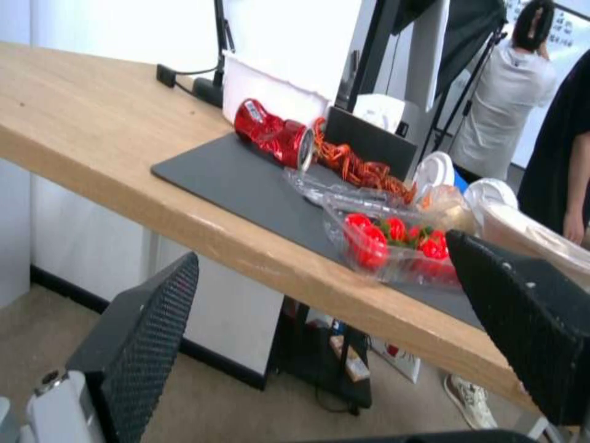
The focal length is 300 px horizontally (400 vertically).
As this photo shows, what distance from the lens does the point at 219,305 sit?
3.390 feet

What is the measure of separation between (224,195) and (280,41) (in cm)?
62.0

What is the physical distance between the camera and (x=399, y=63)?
7.885 feet

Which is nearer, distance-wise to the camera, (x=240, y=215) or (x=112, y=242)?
(x=240, y=215)

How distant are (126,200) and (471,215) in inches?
14.93

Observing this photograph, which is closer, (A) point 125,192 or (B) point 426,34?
(A) point 125,192

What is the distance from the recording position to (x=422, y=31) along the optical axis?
1.32 meters

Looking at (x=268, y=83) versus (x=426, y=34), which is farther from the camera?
(x=426, y=34)

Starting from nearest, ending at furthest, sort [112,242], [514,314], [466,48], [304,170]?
[514,314]
[304,170]
[112,242]
[466,48]

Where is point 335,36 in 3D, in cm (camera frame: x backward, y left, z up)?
(-73.7, -9.7, 35.7)

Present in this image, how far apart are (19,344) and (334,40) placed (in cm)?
115.1

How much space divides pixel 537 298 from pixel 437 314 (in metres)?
0.20

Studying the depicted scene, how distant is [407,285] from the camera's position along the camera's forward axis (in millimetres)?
275

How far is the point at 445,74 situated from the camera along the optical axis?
122.8 centimetres

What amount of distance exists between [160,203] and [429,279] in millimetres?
241

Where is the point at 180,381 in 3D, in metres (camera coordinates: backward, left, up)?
(-1.013, 0.393, -0.389)

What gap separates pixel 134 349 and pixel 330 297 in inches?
7.01

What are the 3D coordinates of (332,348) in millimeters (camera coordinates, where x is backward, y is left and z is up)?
(-1285, -157, -385)

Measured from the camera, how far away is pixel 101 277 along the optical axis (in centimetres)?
106.6

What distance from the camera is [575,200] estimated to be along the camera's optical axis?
1247 millimetres

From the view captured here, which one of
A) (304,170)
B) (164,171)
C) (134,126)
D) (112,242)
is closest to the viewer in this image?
(164,171)

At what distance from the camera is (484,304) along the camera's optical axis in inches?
3.72

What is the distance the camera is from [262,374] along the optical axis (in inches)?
42.84
